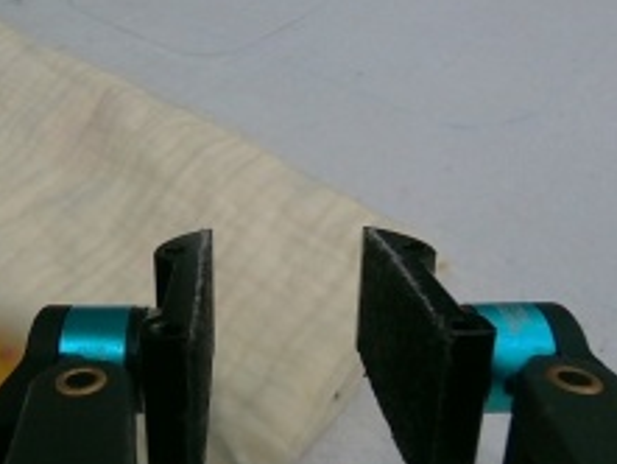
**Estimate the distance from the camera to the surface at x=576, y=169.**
Approx. 9.4 inches

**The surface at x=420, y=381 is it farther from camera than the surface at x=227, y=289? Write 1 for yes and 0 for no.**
0

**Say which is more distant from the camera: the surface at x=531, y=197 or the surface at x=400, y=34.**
The surface at x=400, y=34

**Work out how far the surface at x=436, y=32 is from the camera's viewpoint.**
Approx. 12.5 inches

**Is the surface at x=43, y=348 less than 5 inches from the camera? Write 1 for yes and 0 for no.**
1

